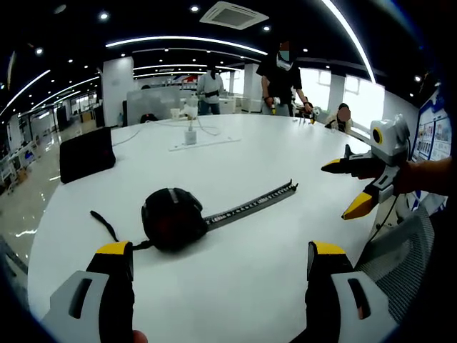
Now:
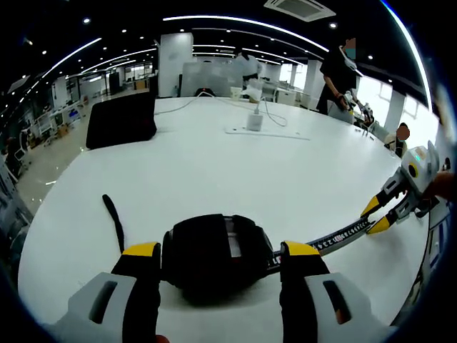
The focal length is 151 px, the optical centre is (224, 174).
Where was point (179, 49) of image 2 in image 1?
[121, 75]
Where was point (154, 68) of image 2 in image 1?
[98, 98]
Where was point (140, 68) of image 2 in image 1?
[84, 98]
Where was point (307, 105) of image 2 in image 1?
[248, 108]
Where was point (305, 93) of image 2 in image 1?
[245, 98]
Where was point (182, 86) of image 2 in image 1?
[128, 115]
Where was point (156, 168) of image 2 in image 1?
[124, 186]
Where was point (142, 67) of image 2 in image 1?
[86, 97]
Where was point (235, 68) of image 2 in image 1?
[173, 90]
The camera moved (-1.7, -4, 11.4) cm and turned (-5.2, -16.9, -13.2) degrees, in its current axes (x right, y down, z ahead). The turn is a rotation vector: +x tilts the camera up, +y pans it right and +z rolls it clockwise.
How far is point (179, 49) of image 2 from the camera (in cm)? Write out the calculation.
Match in image 1: (121, 75)
Lens distortion: too large to triangulate
Depth by eye ≈ 385.1 cm
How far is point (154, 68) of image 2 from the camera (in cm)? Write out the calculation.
Match in image 1: (98, 98)
Lens distortion: too large to triangulate
Depth by eye ≈ 399.5 cm
